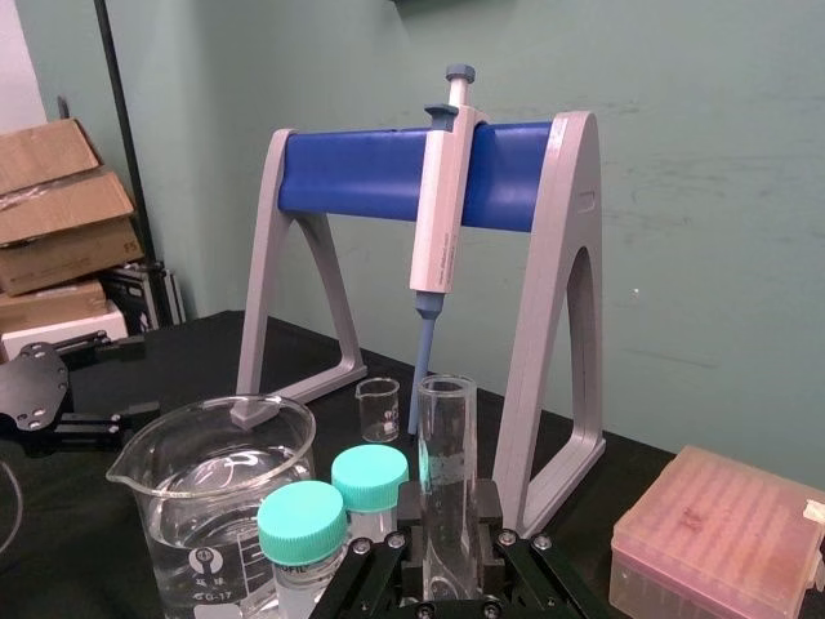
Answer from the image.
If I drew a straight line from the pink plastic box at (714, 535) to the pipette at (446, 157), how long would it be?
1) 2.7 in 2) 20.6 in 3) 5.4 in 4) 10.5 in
4

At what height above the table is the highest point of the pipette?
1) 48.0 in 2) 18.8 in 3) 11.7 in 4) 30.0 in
3

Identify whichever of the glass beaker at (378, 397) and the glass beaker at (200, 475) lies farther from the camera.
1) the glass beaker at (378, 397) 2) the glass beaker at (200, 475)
1

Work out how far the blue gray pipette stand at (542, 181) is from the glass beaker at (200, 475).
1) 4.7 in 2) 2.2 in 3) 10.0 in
3

